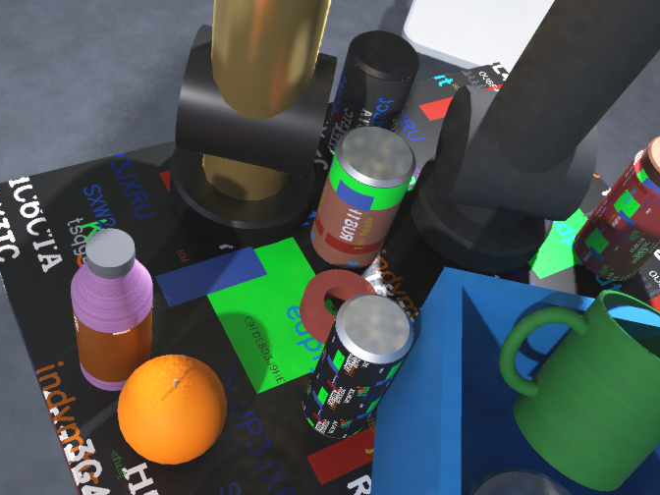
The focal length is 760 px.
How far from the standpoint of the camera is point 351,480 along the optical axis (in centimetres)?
57.7

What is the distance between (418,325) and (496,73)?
0.470 meters

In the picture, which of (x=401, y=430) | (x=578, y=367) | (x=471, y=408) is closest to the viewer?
(x=578, y=367)

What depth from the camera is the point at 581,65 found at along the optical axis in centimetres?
52.5

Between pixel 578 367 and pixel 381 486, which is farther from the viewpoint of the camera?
pixel 381 486

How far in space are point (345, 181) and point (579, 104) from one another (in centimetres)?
18.3

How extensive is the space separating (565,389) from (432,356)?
8.3 centimetres

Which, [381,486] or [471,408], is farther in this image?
[471,408]

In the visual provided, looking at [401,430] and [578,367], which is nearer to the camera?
[578,367]

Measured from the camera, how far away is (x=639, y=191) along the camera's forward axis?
25.97 inches

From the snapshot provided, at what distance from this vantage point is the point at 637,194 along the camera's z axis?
663mm

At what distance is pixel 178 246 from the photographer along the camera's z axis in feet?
2.196

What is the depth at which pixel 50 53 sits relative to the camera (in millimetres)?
1923

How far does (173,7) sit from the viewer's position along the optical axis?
6.961 feet

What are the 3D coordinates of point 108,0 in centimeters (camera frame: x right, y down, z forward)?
(-60.7, -67.7, 208.5)

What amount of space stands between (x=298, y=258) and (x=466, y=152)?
0.175 meters

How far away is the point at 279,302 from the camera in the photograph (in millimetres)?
657

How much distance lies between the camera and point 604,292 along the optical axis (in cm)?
49.1

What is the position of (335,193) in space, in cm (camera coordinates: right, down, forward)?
(0.4, -4.4, 62.5)

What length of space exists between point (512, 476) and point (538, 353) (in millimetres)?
103

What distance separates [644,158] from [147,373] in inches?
17.55

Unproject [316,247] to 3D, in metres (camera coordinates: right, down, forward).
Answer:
(-0.012, 0.000, 0.687)

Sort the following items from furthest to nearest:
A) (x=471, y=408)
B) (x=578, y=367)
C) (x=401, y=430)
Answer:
(x=471, y=408) → (x=401, y=430) → (x=578, y=367)
